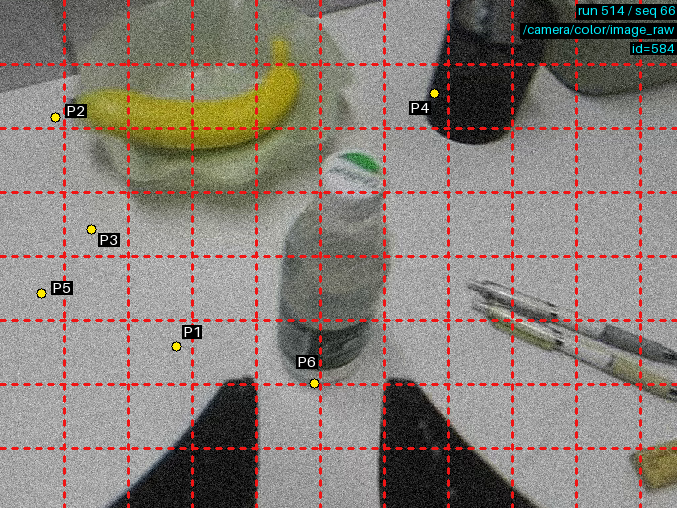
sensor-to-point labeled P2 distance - 21.2 in
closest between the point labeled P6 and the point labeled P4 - the point labeled P6
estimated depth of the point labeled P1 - 16.7 in
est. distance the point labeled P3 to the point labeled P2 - 5.0 in
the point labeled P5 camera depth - 17.3 in
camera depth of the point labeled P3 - 18.6 in
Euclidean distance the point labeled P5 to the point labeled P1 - 4.1 in
